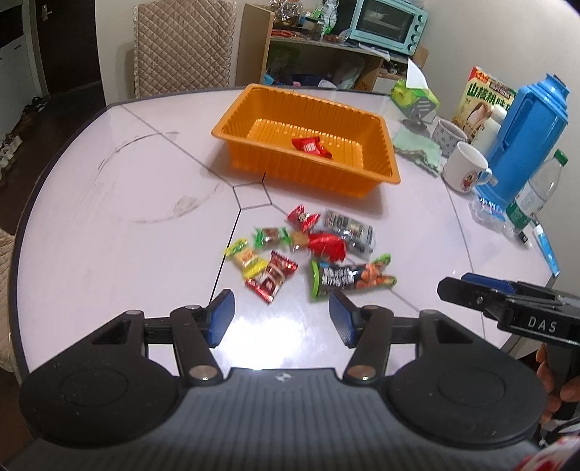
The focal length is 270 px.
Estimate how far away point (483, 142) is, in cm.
53.3
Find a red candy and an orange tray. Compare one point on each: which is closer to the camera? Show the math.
Red candy: at (299, 218), depth ≈ 34.3 cm
Orange tray: at (260, 125), depth ≈ 49.8 cm
Depths: 34.3 < 49.8
Closer to the camera: red candy
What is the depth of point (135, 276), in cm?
27.5
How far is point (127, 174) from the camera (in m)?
0.37
